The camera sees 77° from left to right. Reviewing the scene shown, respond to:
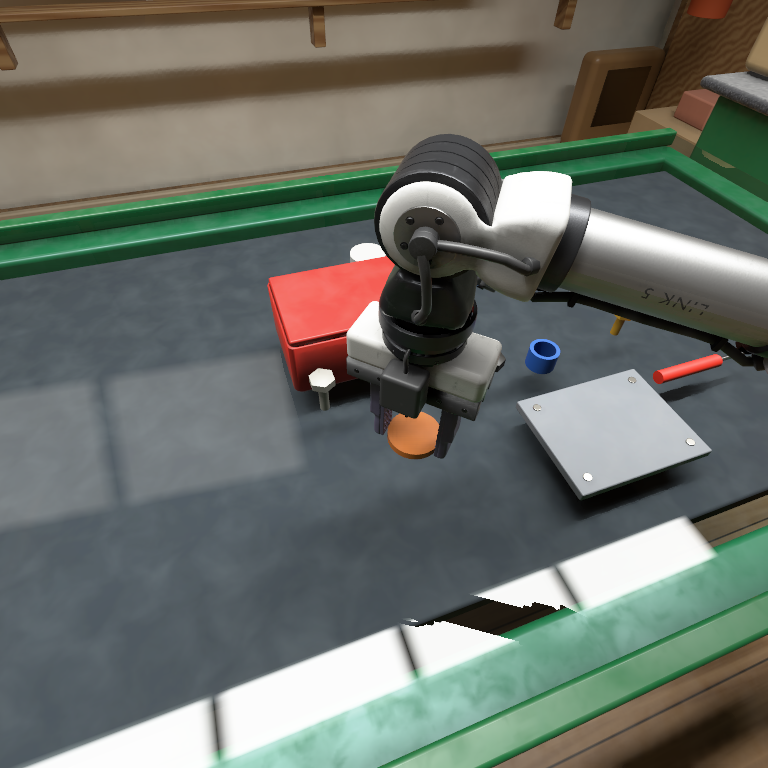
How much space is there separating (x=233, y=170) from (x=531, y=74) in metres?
1.88

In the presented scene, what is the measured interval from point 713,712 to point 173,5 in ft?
9.00

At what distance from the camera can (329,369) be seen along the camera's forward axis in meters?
0.60

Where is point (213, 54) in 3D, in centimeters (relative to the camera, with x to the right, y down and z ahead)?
(-82.1, -158.7, 232.1)

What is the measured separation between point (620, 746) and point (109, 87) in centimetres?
309.4

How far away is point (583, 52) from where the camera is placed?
293.3cm

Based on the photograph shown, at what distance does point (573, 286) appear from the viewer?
27.5 centimetres

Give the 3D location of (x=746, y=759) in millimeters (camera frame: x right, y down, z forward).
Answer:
(779, 807, 1036)

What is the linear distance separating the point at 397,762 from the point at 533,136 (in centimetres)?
359.7

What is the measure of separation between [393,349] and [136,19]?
264.1 cm

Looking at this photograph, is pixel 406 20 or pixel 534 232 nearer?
pixel 534 232

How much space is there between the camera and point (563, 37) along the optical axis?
2.83 metres

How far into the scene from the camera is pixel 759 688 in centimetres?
112.5

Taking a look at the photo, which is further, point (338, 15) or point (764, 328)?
point (338, 15)

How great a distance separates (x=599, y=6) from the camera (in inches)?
109.11

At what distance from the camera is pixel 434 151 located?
26.3 cm

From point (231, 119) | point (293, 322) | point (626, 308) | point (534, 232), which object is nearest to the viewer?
point (534, 232)

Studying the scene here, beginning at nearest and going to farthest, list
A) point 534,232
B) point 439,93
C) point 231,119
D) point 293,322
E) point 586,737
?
point 534,232, point 293,322, point 586,737, point 231,119, point 439,93

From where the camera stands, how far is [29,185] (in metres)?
2.45

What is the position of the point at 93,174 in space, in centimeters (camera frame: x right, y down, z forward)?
(-151.3, -109.1, 251.0)

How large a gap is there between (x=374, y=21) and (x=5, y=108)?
70.74 inches

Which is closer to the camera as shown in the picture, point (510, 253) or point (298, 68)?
point (510, 253)

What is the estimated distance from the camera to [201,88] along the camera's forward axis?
2402 millimetres
